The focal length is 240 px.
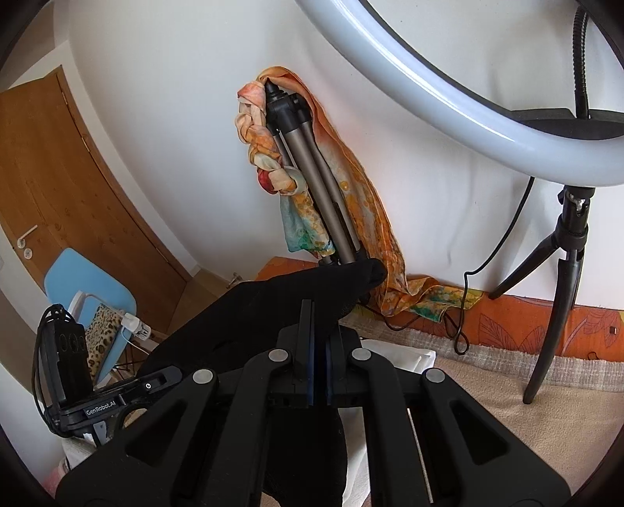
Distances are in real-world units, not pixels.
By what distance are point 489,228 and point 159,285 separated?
1633 mm

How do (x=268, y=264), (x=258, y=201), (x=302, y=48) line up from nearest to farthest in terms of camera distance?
1. (x=302, y=48)
2. (x=258, y=201)
3. (x=268, y=264)

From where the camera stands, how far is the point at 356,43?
8.6 cm

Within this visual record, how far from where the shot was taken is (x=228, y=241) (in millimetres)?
766

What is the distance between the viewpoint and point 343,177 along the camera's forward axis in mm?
262

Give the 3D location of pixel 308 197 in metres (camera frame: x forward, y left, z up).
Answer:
(0.264, 0.006, 0.054)

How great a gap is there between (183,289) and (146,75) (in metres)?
1.42

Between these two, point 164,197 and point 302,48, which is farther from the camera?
point 164,197

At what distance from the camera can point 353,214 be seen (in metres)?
0.29

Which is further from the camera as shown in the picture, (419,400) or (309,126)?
(309,126)

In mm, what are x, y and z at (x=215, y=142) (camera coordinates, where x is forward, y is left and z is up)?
(393, 184, 193)

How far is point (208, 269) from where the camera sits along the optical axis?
4.684ft

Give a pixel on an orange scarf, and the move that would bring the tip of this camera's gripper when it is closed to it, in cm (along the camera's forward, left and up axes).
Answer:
(351, 203), offset (15.7, -4.5, 8.8)

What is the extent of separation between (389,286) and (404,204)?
115 mm

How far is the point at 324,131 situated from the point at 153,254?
1.53m

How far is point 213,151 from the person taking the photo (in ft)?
1.37

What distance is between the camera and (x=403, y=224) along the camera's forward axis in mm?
282

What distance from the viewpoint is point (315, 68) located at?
19.5 cm

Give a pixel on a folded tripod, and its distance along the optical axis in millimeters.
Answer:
(312,176), 244 millimeters
